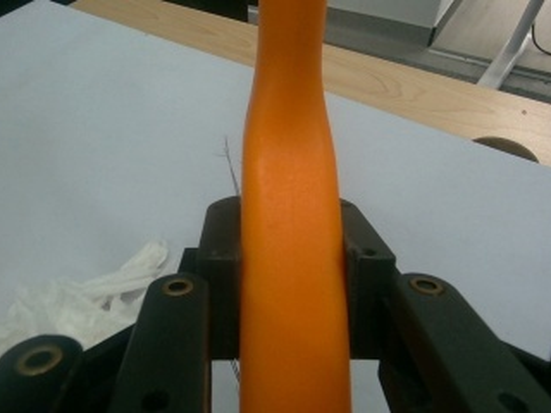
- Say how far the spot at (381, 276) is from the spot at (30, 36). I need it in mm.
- approximately 453 mm
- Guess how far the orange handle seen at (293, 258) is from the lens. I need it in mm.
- approximately 82 mm
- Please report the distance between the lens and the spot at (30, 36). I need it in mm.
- approximately 374 mm
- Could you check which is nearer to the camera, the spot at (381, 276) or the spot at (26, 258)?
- the spot at (381, 276)
